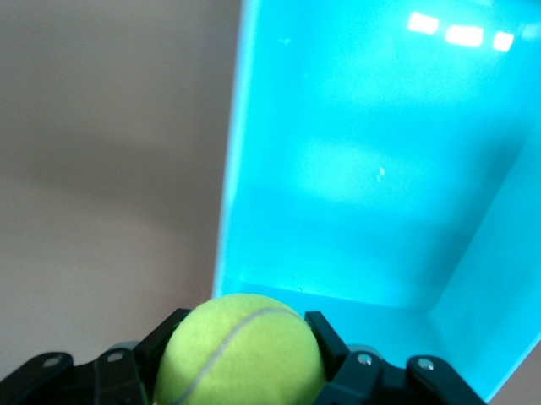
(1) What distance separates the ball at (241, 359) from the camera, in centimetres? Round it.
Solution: 10 centimetres from the camera.
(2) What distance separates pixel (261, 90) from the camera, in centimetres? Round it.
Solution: About 27 centimetres.
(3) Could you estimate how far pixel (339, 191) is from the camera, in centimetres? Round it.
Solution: The depth is 31 centimetres.
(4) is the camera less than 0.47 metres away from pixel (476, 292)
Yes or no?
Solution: yes
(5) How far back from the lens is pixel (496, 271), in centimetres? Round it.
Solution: Roughly 29 centimetres from the viewpoint.
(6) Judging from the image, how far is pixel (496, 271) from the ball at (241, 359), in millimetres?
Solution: Approximately 285 millimetres.
